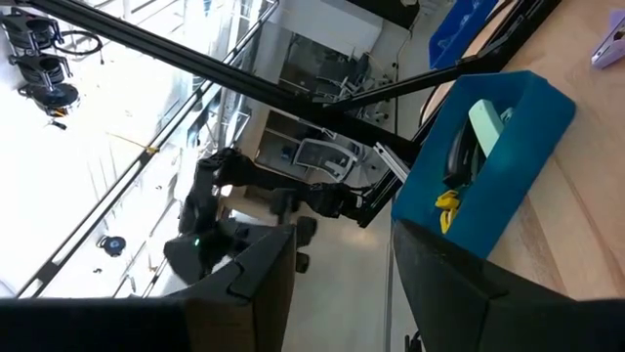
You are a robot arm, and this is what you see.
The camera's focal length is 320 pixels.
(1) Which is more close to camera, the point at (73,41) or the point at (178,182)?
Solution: The point at (73,41)
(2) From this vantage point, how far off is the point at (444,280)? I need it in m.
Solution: 0.07m
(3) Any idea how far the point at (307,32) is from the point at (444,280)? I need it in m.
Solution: 4.77m
